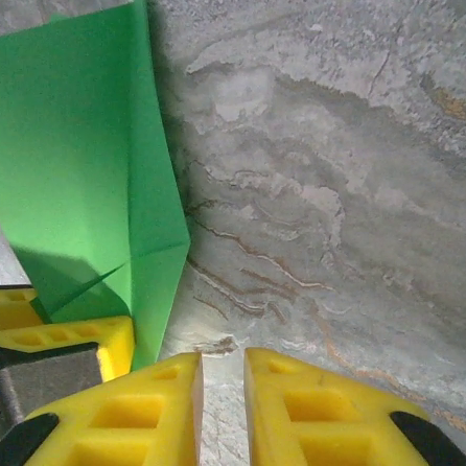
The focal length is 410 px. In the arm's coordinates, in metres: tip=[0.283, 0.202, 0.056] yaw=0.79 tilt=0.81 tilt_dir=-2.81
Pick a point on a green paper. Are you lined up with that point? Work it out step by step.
Green paper: at (47, 108)
Going straight down, the gripper lands at: (318, 319)
Gap right in the picture ≈ -0.087 m
Gap up in the picture ≈ 0.069 m
Picture right, in the arm's axes = (cos(yaw), sin(yaw)) = (cos(0.79), sin(0.79)) = (0.704, 0.710)
Picture up, in the arm's axes = (-sin(yaw), cos(yaw)) = (-0.710, 0.704)
Move = gap right × picture right + gap up × picture up = -0.087 × (0.704, 0.710) + 0.069 × (-0.710, 0.704) = (-0.110, -0.013) m
Target = tip + move = (0.283, 0.202) + (-0.110, -0.013) = (0.173, 0.189) m
Distance to move = √((-0.110)² + (-0.013)²) = 0.111 m
Lined up (within 0.02 m)? 0.111 ≥ 0.02, so no
